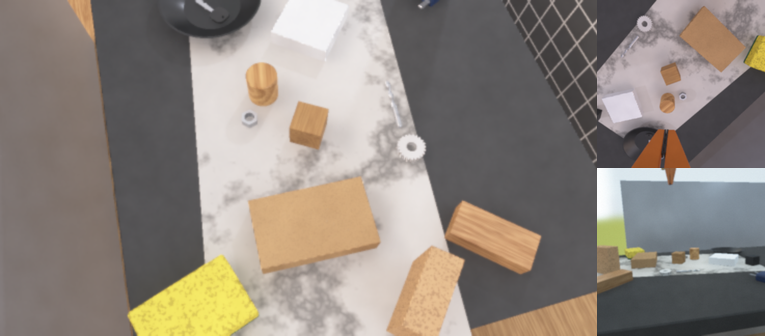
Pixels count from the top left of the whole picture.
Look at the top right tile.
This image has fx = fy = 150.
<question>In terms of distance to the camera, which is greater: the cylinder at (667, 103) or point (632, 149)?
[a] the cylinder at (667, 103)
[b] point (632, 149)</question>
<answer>b</answer>
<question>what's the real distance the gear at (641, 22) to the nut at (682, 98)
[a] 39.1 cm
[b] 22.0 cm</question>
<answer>b</answer>
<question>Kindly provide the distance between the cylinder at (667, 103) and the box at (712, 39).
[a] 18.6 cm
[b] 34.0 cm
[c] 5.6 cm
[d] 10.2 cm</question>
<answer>a</answer>
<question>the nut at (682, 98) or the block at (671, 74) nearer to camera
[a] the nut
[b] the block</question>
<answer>b</answer>
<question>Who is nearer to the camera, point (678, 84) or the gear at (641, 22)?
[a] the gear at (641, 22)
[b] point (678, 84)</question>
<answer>a</answer>
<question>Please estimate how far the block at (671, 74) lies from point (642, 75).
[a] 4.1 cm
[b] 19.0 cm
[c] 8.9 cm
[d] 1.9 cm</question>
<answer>c</answer>
